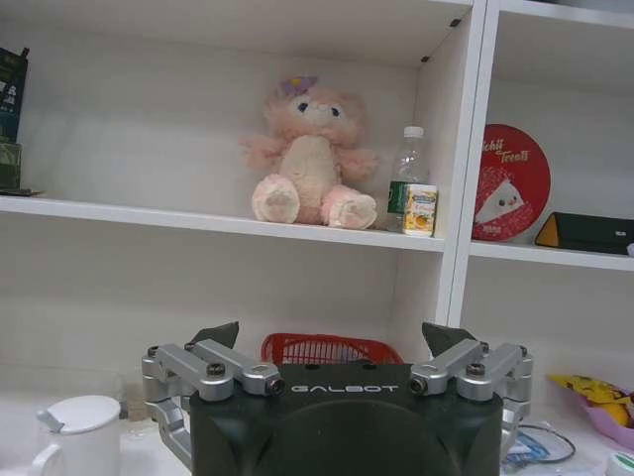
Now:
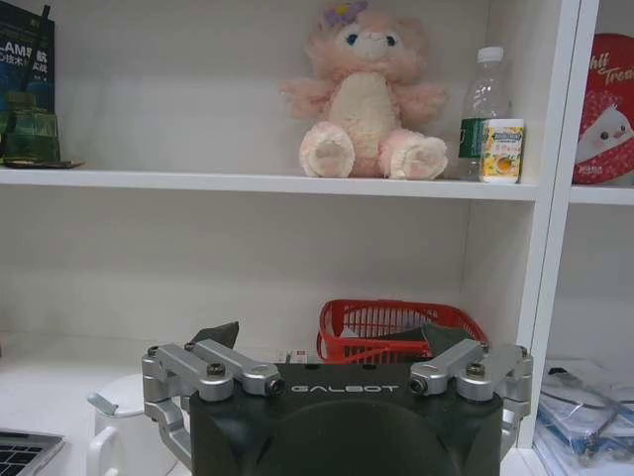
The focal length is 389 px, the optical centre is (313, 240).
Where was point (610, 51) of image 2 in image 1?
[505, 137]
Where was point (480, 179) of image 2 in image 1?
[403, 232]
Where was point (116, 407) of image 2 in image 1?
[62, 425]
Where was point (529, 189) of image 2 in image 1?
[439, 243]
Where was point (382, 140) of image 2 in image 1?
[324, 193]
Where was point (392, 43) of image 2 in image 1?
[336, 114]
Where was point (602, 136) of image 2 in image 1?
[500, 203]
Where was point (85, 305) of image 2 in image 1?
[23, 333]
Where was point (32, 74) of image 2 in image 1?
[1, 106]
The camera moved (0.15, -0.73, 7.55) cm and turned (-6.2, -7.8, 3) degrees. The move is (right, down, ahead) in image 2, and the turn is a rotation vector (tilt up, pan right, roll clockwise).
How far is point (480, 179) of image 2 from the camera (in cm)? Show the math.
Same point in image 1: (403, 232)
Lens distortion: small
Without the rotation = (403, 232) rotated by (6.2, 7.8, -3) degrees = (460, 182)
Shift in x = 460 - 480 = -20 px
Pixels from centre = 460 - 313 = 147 px
Depth = (focal length × move right - pixels from centre × move ahead) / shift = (389 × 0.15 - 147 × 7.55) / (-20) = (58.35 - 1109.85) / (-20) = -1051.5 / (-20) = 52.6 cm
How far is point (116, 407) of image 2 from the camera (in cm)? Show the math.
Same point in image 1: (62, 425)
Lens distortion: small
Without the rotation = (62, 425) rotated by (6.2, 7.8, -3) degrees = (148, 375)
Shift in x = 148 - 116 = 32 px
Pixels from centre = 148 - 313 = -165 px
Depth = (focal length × move right - pixels from centre × move ahead) / shift = (389 × 0.15 - (-165) × 7.55) / 32 = (58.35 - (-1245.75)) / 32 = 1304.1 / 32 = 40.8 cm
